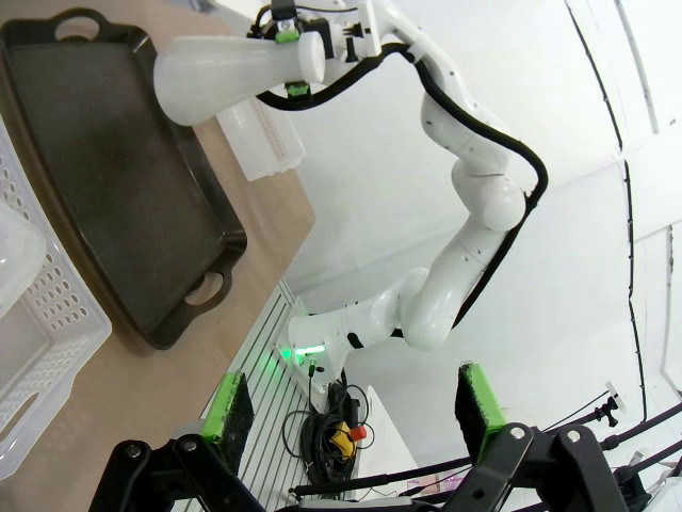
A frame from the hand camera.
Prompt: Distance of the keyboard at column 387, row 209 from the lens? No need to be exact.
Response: I don't see a keyboard.

